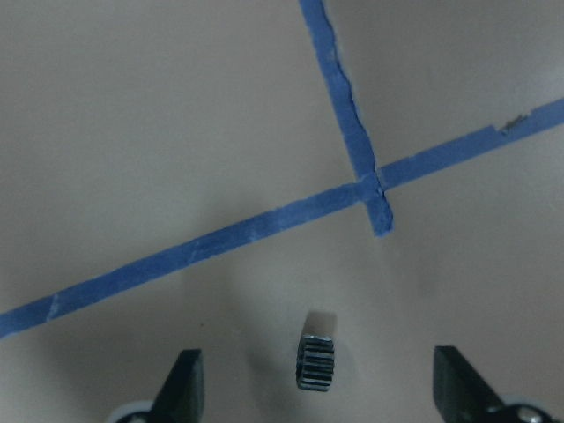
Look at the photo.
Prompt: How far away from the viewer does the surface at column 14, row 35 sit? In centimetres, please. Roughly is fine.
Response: about 15 cm

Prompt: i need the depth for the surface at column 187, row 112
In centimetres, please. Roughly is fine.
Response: about 16 cm

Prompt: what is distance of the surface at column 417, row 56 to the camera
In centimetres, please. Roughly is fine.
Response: about 16 cm

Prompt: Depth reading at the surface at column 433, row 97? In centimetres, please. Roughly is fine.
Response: about 16 cm

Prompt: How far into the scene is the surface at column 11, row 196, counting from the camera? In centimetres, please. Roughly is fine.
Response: about 16 cm

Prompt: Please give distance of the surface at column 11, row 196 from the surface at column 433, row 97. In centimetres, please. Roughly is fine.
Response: about 17 cm

